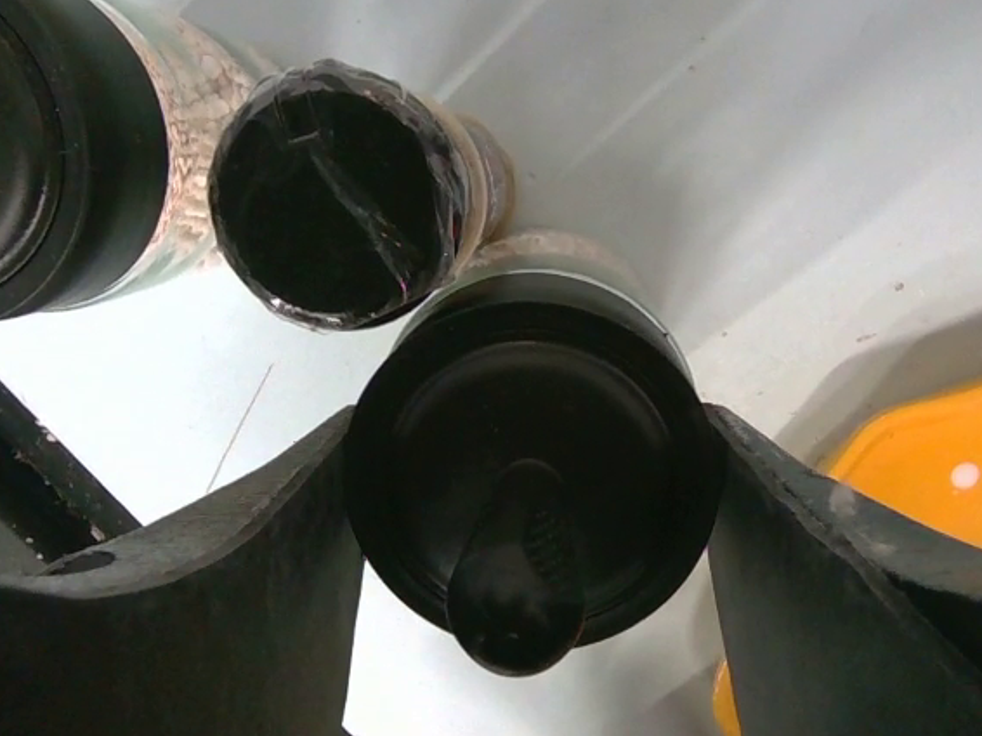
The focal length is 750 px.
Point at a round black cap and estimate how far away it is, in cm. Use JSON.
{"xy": [535, 479], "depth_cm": 10.7}
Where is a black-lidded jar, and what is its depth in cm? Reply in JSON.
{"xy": [14, 103], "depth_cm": 10.9}
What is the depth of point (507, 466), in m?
0.112
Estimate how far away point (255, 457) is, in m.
0.240
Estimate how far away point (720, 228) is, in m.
0.217
